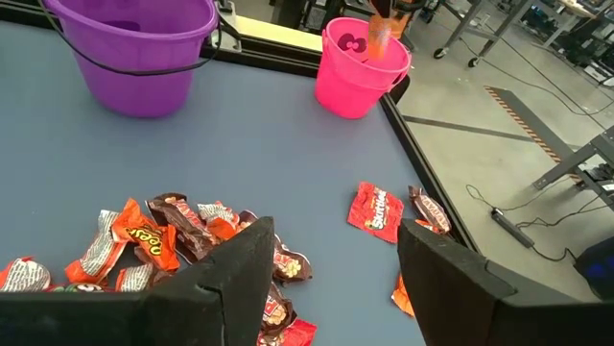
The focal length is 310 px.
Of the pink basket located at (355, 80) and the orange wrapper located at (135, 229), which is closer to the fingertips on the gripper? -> the orange wrapper
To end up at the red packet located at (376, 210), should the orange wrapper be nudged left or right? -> right
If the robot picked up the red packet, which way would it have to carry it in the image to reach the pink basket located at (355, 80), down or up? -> up
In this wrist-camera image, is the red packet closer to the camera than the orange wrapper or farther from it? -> farther
